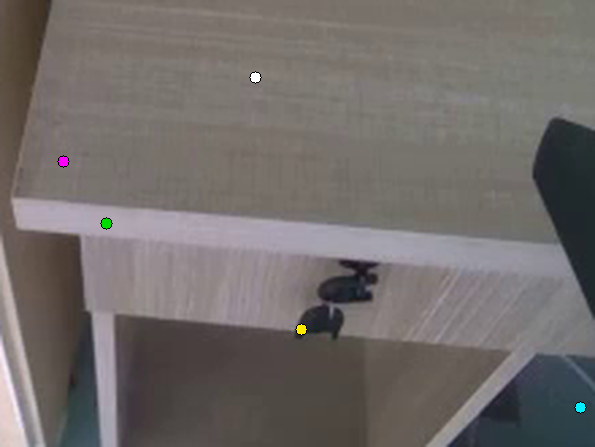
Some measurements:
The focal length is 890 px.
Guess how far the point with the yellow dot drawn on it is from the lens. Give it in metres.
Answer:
0.486
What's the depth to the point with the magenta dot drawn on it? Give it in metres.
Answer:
0.411
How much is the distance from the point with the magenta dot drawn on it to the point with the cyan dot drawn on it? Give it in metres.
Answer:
0.923
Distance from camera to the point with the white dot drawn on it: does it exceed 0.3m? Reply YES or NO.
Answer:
YES.
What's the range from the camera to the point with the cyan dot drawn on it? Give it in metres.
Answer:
1.182
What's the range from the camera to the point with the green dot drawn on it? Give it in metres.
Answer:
0.409
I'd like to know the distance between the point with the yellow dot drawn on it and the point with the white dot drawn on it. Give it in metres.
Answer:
0.135
